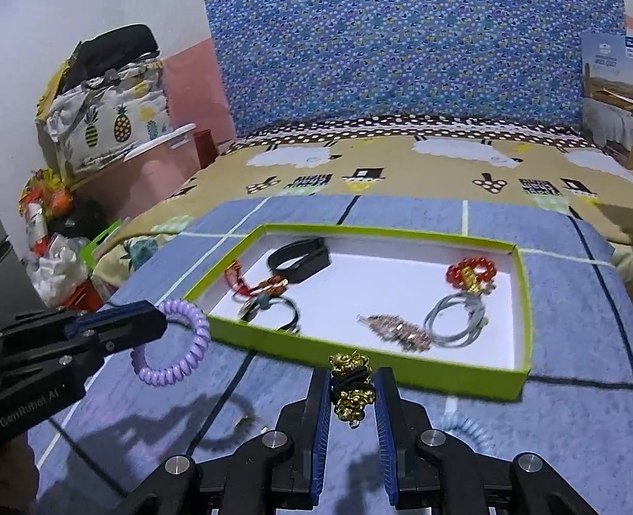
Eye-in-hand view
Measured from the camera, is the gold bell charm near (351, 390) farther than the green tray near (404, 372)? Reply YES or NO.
NO
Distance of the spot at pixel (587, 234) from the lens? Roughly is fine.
30 cm
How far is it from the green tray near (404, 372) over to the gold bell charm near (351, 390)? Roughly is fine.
9 cm
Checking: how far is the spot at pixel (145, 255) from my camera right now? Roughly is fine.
70 cm
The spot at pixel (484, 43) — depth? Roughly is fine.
98 cm
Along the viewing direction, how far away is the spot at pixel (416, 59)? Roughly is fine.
113 cm
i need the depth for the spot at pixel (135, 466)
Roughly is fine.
17 cm
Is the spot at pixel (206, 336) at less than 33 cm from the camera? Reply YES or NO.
YES
